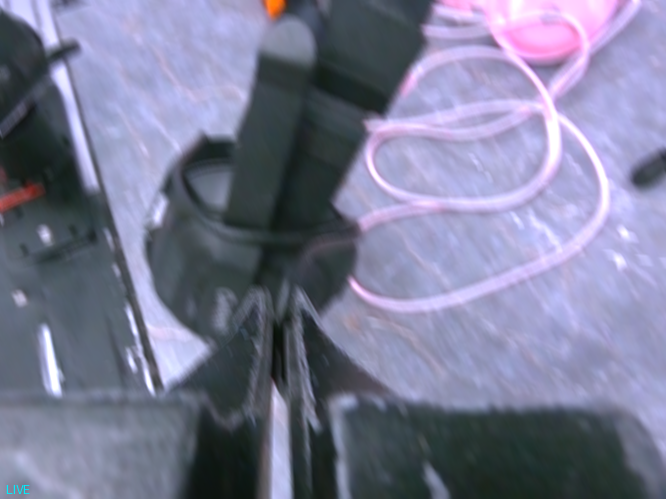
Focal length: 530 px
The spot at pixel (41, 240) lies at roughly 401 millimetres from the camera.
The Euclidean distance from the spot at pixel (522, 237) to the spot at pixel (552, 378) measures 106 millimetres.
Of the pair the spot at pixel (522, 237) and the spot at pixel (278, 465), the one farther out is the spot at pixel (522, 237).
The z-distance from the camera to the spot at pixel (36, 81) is 358 millimetres.
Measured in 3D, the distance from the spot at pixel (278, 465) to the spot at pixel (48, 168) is 422 millimetres.
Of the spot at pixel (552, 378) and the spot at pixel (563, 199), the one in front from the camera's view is the spot at pixel (552, 378).
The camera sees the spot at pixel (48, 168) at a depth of 422 millimetres.
